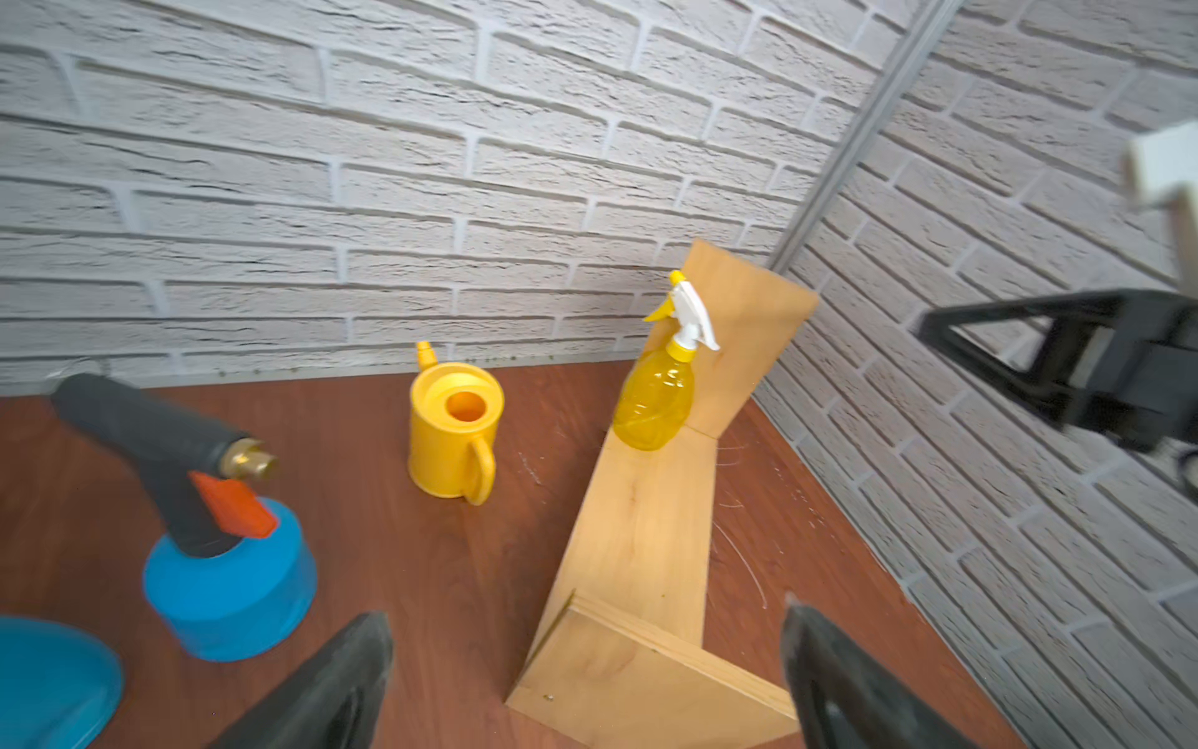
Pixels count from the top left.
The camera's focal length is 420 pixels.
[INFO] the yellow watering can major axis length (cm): 14.7
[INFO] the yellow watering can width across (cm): 8.5
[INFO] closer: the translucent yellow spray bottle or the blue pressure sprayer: blue pressure sprayer
